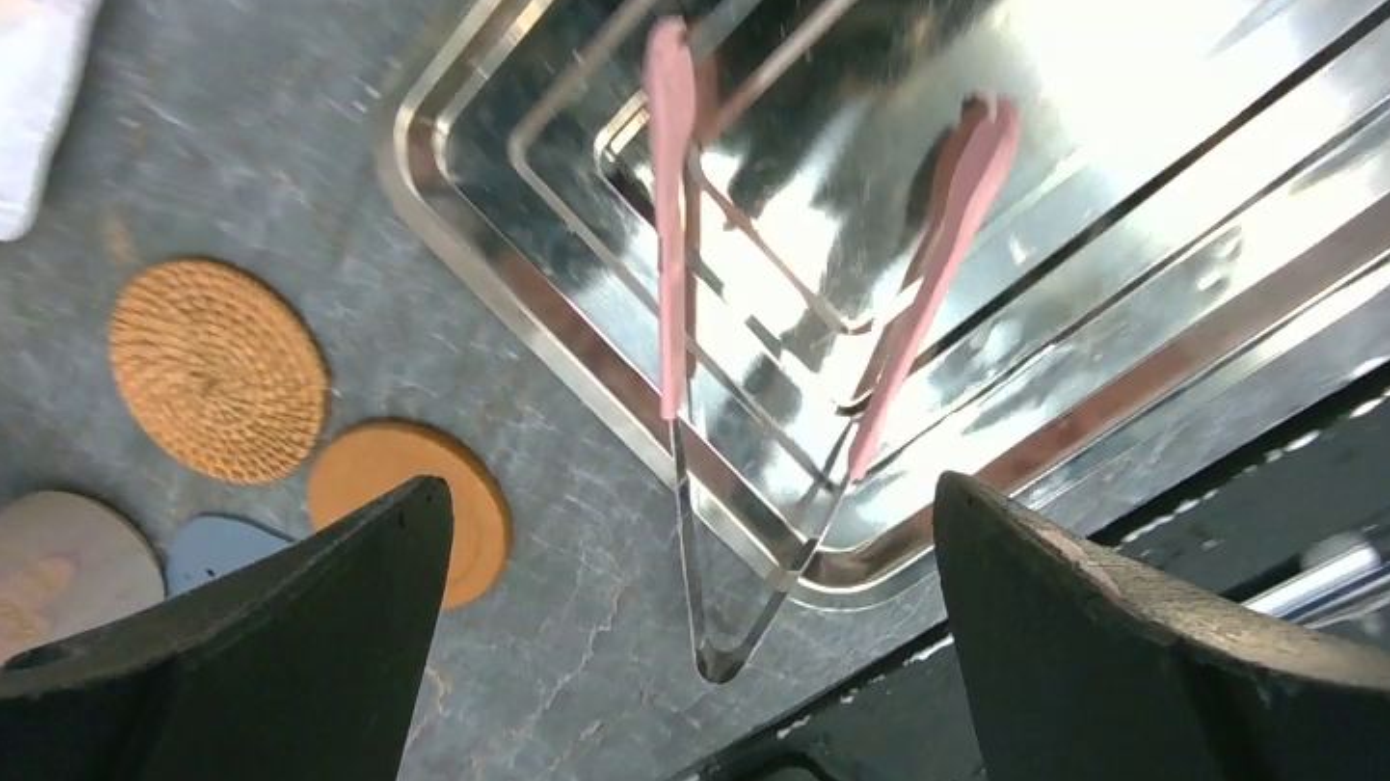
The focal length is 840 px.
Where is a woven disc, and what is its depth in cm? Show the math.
Position in the image: (218, 361)
Edge pixels: (123, 291), (311, 448)
Apparent span = √((311 - 123)² + (448 - 291)²) = 245 px
Real span ≈ 9.7 cm
Distance = focal length × real span / apparent span = 840 × 9.7 / 245 = 33.3 cm
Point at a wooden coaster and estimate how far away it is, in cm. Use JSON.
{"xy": [388, 452], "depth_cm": 34.0}
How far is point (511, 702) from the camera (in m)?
0.391
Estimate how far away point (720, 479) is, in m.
0.320
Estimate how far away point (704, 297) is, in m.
0.297
